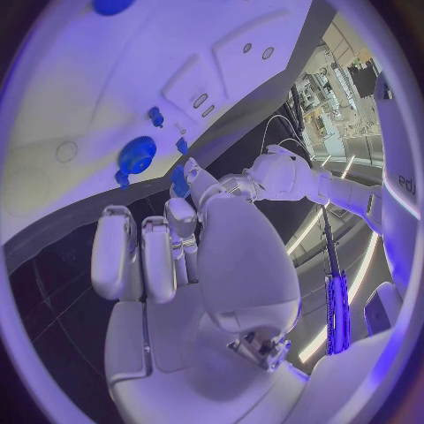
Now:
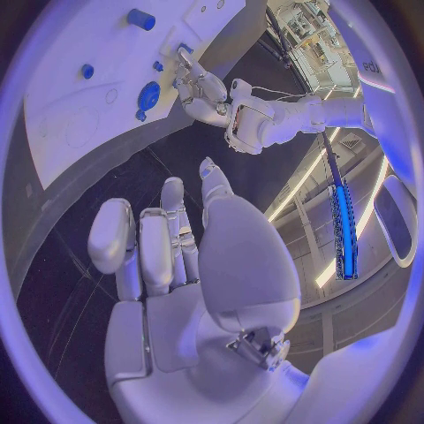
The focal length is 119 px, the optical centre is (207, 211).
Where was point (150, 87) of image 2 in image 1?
[140, 145]
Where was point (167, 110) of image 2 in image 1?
[163, 170]
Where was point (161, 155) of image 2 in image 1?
[152, 200]
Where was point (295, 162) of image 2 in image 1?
[288, 235]
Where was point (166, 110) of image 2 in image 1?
[162, 170]
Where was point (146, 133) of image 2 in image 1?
[131, 192]
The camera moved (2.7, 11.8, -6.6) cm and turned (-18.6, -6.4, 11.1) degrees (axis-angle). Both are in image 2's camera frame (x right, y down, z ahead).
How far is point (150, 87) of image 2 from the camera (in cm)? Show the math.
Same point in image 1: (140, 145)
Lens distortion: too large to triangulate
Estimated depth ≈ 18.2 cm
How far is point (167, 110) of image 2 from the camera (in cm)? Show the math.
Same point in image 1: (163, 170)
Lens distortion: too large to triangulate
Estimated depth ≈ 34.5 cm
